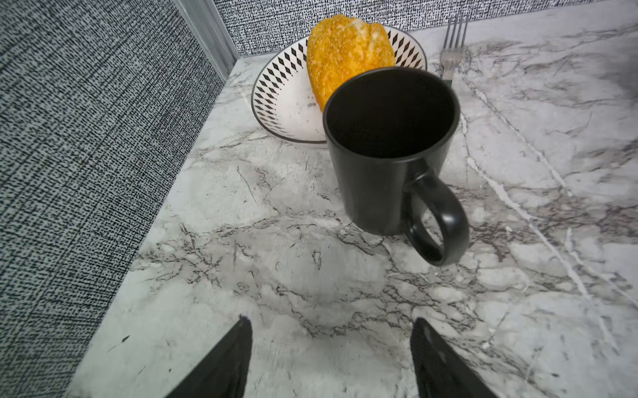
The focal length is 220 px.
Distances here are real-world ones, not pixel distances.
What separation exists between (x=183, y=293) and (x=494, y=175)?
11.96 inches

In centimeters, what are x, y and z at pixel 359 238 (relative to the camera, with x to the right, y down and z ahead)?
(3.0, 3.0, 19.8)

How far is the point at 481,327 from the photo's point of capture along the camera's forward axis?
153 millimetres

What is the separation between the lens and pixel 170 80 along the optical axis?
1.137 feet

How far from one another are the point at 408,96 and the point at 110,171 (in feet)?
1.15

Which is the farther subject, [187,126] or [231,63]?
[231,63]

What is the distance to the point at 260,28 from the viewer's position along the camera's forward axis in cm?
40.4

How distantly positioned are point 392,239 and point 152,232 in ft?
0.86

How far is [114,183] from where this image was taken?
0.918 ft

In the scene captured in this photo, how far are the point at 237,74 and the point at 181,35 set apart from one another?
10.2 centimetres

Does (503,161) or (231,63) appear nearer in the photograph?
(503,161)

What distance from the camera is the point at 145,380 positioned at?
17.9 cm

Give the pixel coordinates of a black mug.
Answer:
(389,137)

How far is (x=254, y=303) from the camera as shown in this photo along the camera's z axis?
190 millimetres

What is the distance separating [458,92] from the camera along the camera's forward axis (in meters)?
0.26

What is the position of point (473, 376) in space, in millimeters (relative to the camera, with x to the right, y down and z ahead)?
(41, 45, 61)

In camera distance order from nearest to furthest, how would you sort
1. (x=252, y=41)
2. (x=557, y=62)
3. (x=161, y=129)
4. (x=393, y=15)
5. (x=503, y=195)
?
1. (x=503, y=195)
2. (x=557, y=62)
3. (x=161, y=129)
4. (x=393, y=15)
5. (x=252, y=41)

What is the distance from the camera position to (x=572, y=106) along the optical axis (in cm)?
22.0
